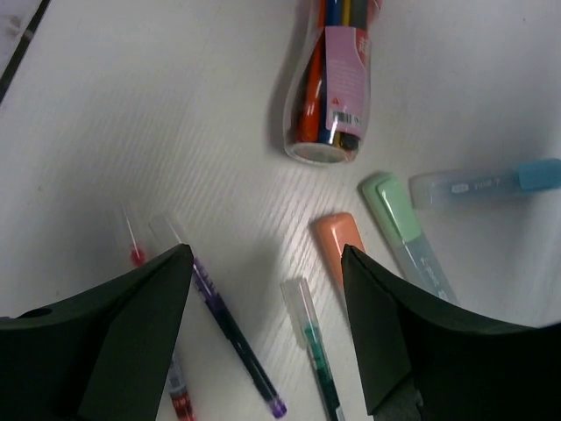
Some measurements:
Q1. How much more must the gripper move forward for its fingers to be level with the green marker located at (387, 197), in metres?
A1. 0.064m.

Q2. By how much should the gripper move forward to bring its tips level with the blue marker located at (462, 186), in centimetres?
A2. 7.9cm.

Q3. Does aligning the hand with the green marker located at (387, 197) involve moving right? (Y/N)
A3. Y.

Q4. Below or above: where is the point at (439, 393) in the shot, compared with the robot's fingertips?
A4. Below.

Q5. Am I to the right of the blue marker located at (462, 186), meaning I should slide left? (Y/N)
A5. N.

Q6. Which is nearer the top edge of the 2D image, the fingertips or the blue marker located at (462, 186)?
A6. The blue marker located at (462, 186).

